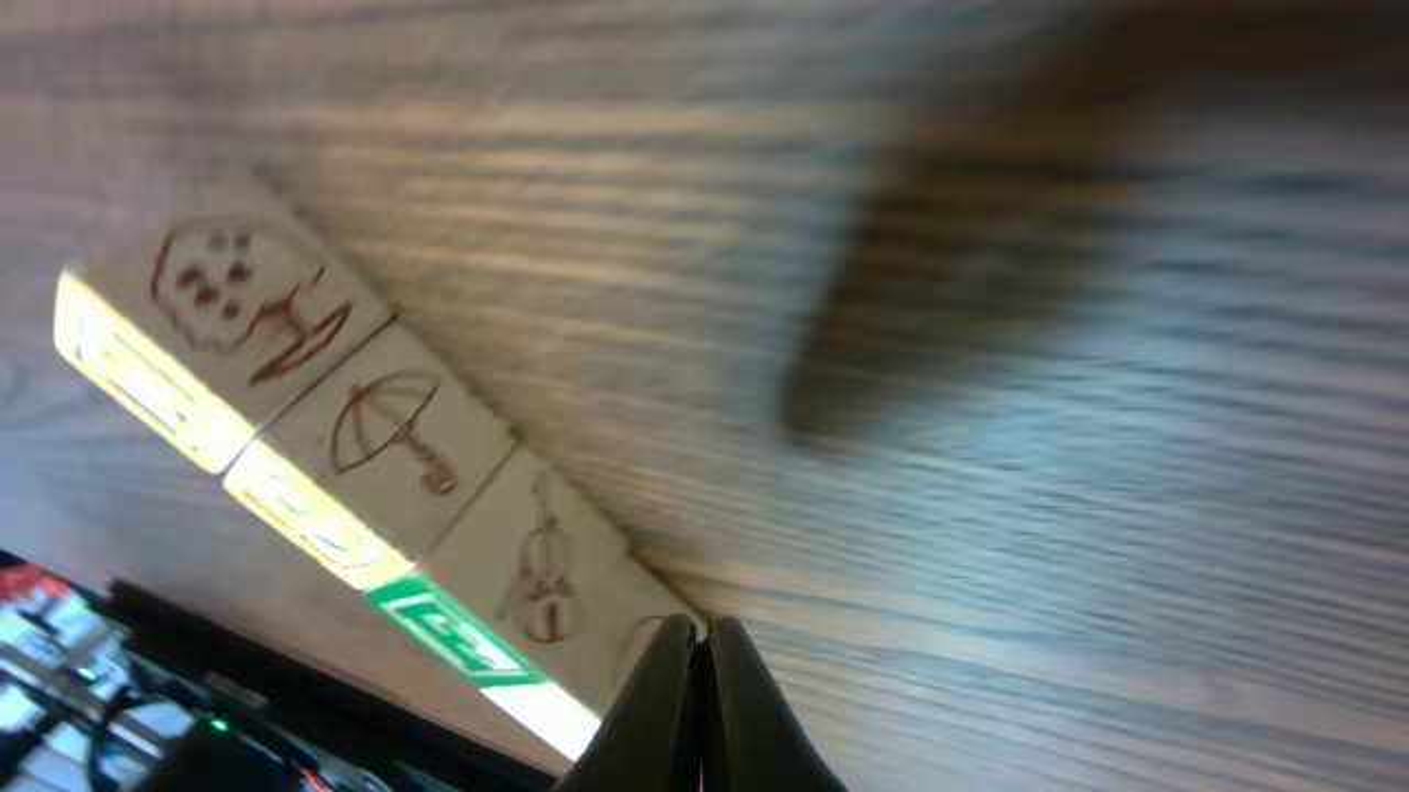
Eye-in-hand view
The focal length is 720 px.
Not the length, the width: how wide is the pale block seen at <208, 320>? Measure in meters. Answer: 0.040 m
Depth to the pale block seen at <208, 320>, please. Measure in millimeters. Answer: 100 mm
